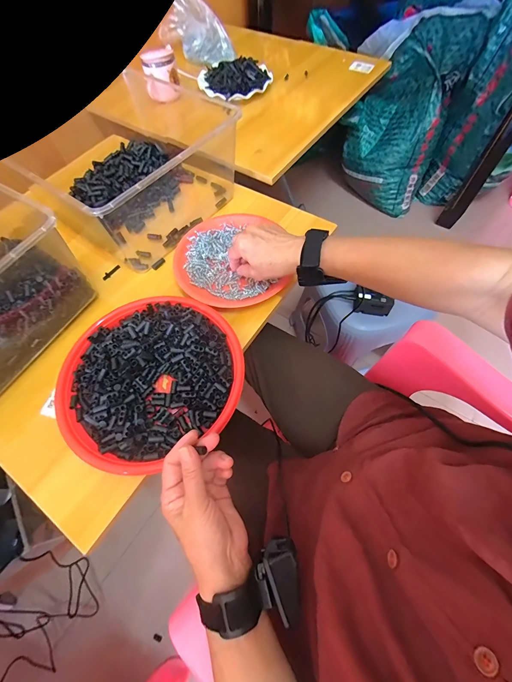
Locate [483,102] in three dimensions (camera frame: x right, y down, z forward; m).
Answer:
(0.751, -0.787, 0.968)

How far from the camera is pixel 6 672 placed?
0.59 metres

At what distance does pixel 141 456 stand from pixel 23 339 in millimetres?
233

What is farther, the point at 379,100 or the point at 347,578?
the point at 379,100

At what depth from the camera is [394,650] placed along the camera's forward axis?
0.19 meters

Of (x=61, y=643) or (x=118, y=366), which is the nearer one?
(x=118, y=366)

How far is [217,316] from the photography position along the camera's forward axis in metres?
0.42

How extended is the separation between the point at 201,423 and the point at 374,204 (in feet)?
4.13

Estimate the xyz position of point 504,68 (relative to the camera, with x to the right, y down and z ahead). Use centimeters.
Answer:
(74.6, -81.8, 87.9)

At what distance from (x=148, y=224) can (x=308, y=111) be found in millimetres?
1006

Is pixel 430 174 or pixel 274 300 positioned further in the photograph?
pixel 430 174

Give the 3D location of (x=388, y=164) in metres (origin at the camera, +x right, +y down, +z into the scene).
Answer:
(0.512, -0.682, 1.131)

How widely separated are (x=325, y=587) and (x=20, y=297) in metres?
0.54

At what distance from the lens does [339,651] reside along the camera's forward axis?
8.37 inches

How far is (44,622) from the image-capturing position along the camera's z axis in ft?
2.13

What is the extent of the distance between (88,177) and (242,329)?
17.32 inches

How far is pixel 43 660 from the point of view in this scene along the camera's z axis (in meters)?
0.64

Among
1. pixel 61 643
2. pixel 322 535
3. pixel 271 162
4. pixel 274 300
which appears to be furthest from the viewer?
pixel 271 162

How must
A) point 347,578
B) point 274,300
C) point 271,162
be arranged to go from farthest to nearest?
point 271,162 > point 274,300 > point 347,578

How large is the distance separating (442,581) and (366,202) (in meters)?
1.38

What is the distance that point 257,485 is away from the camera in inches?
18.17

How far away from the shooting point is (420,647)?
19.8 cm

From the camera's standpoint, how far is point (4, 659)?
1.988 ft
